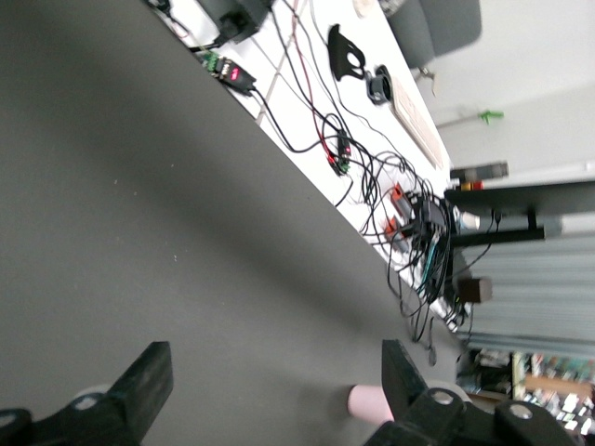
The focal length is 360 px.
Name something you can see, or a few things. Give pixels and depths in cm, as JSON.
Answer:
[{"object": "grey chair", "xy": [437, 28], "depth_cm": 181.7}, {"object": "white bench", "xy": [284, 117], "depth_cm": 62.4}]

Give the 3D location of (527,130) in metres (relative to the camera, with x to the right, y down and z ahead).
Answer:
(1.410, -0.598, 2.219)

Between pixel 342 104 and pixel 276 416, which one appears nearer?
pixel 276 416

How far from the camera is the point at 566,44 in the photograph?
6.491 ft

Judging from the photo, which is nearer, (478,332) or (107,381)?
(107,381)

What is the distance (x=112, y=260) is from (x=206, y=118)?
0.730ft

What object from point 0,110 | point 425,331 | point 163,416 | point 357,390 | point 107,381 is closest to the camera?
point 0,110

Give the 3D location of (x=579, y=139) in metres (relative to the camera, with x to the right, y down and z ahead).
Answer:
(1.568, -0.489, 2.007)

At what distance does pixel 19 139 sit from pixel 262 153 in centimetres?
31.4

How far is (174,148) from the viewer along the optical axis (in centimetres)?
43.4

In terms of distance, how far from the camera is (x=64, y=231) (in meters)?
0.33

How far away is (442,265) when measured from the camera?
41.50 inches

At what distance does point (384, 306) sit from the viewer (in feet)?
2.79

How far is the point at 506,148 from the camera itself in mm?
2244

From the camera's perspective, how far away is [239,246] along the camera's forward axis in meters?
0.50

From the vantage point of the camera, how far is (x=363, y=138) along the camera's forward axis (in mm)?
860

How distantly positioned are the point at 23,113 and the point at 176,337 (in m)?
0.27

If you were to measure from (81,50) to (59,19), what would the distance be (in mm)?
30
